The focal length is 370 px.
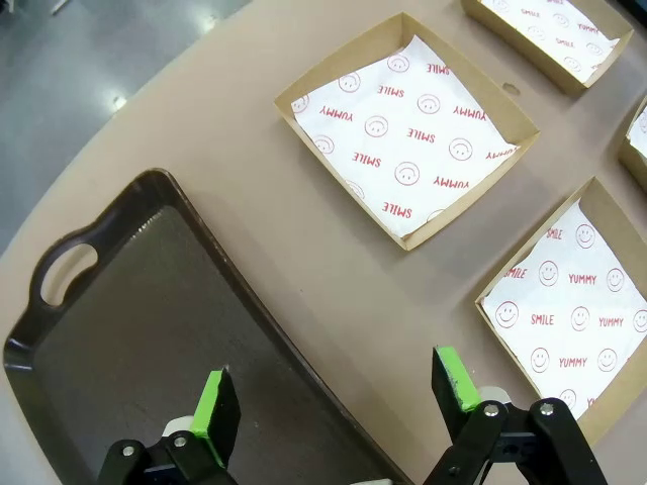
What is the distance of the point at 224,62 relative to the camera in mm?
295

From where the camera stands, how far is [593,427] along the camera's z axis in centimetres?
18.9

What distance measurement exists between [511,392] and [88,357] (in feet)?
1.121

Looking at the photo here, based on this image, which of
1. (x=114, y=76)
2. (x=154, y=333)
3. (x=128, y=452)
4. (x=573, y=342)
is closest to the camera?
(x=128, y=452)

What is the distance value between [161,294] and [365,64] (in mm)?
245

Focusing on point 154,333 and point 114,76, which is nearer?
point 154,333

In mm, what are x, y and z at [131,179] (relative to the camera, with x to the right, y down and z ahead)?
(-169, -61, 290)

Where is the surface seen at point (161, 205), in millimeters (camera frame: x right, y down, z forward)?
(-131, -34, 276)

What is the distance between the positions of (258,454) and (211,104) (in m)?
0.283

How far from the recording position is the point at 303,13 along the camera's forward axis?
0.961 ft

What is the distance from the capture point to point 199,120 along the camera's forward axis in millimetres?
288

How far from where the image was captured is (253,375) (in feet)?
0.798

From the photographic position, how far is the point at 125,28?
3.832 ft

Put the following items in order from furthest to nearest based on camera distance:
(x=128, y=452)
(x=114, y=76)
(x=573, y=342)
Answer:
1. (x=114, y=76)
2. (x=573, y=342)
3. (x=128, y=452)

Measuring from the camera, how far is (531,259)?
23.0 centimetres

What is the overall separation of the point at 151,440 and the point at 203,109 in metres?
0.282

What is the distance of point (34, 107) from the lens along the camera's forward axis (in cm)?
120.4

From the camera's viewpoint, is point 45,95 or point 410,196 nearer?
point 410,196

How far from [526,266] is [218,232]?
226mm

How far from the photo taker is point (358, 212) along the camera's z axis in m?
0.254

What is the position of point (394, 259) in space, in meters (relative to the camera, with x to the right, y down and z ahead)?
(0.049, 0.008, 0.245)

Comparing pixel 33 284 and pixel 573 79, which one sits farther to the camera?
pixel 33 284

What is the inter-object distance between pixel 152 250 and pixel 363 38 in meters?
0.234
